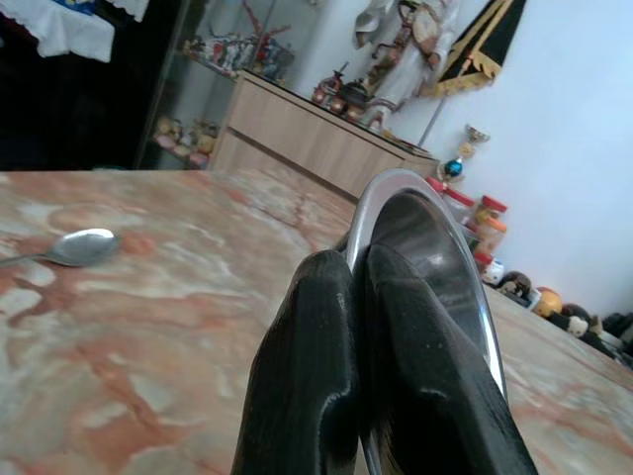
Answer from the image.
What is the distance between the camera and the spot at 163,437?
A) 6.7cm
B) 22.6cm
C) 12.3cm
B)
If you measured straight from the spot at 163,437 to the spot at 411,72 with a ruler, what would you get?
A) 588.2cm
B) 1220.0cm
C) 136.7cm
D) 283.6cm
C)
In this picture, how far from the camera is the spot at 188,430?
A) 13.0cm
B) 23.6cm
B)
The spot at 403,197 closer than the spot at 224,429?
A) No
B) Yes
B)
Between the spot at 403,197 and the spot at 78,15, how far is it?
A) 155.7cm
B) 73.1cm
A)
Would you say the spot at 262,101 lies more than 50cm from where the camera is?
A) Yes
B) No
A)
